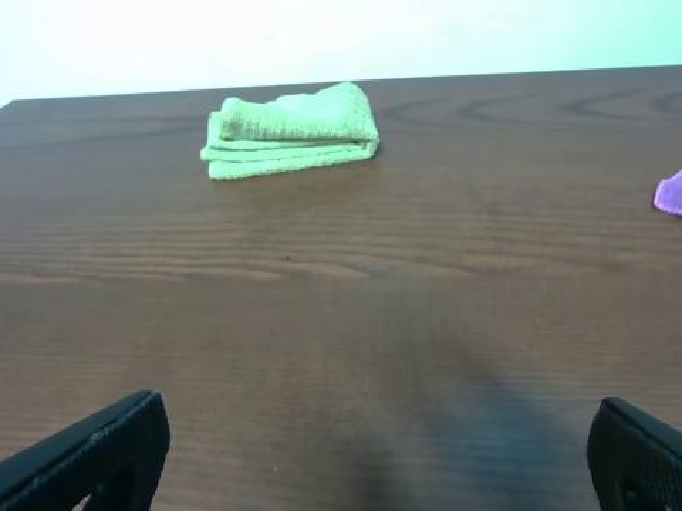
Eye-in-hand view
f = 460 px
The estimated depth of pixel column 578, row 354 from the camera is 10.1 inches.
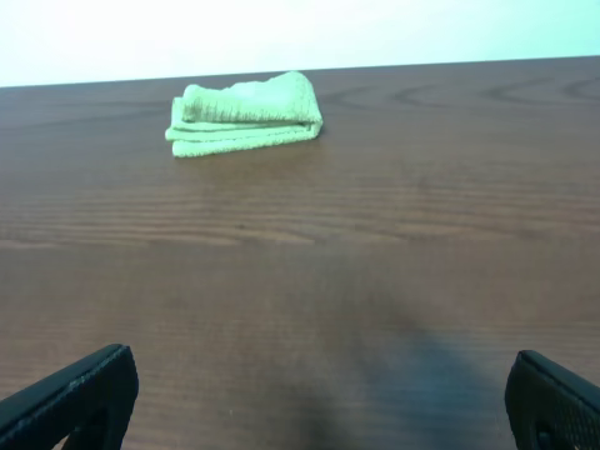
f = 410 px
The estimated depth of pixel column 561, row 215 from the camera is 12.5 inches.
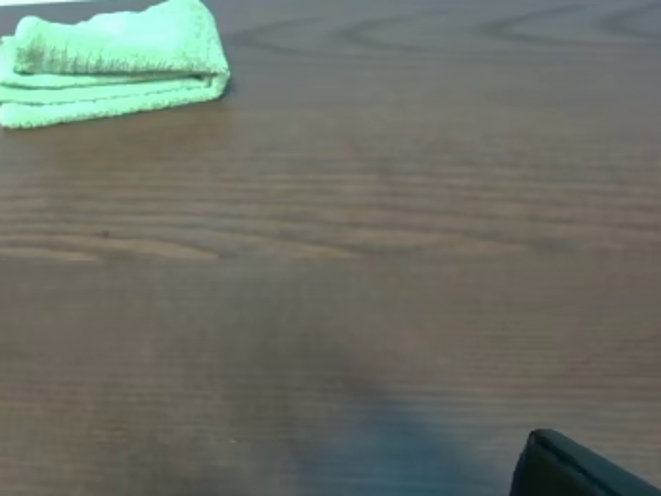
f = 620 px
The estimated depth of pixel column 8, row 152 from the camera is 14.9 inches.
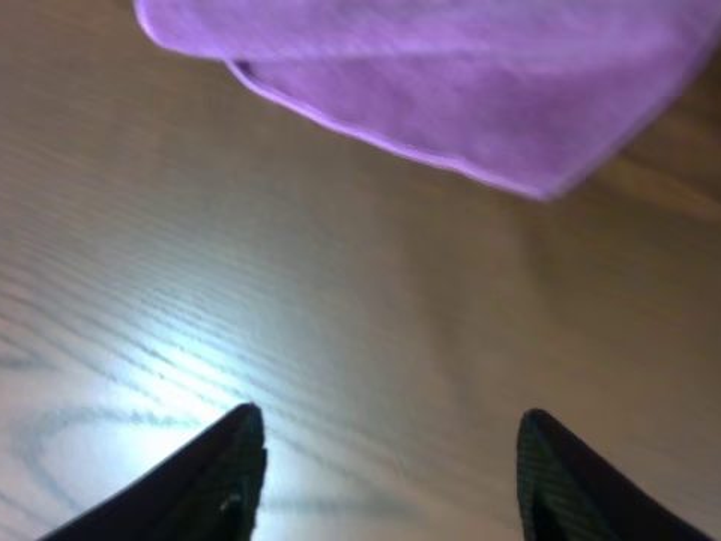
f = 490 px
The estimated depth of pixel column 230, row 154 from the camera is 9.4 inches.
